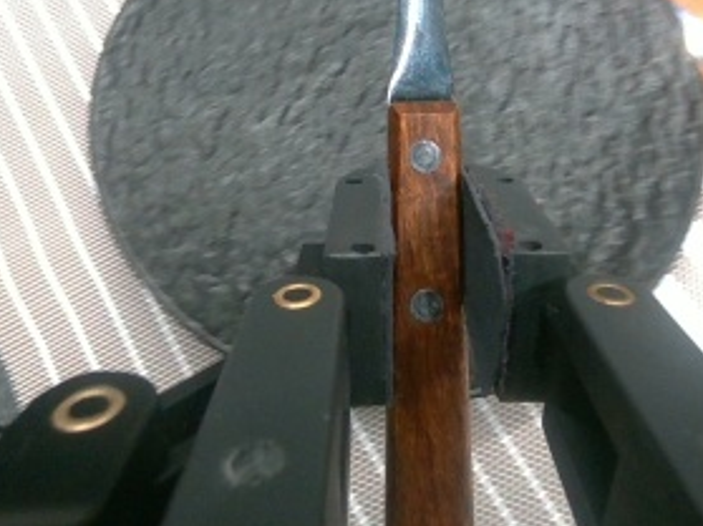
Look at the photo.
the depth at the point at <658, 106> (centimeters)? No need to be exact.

19 cm

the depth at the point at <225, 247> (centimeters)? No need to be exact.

18 cm

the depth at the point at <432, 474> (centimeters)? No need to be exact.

10 cm

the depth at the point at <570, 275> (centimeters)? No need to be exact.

8 cm

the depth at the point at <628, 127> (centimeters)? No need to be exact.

19 cm

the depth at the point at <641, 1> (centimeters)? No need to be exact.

20 cm

